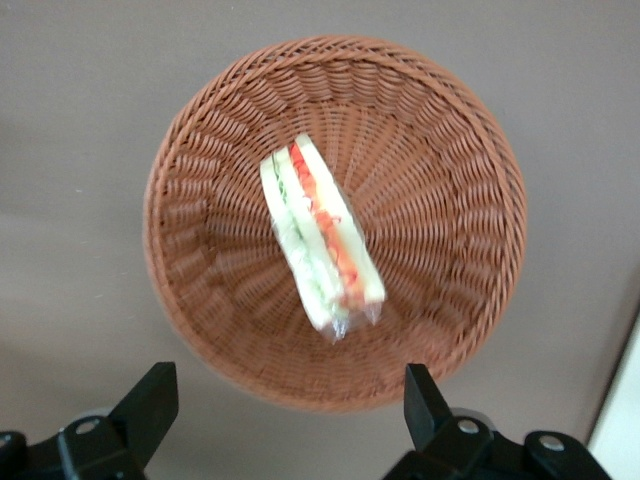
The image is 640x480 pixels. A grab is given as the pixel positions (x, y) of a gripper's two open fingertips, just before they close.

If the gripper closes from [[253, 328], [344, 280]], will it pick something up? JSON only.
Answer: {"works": false, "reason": "finger_hits_object"}

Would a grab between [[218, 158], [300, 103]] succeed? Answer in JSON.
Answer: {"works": false, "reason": "misses"}

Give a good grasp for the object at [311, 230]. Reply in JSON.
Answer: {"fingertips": [[280, 277], [374, 226]]}

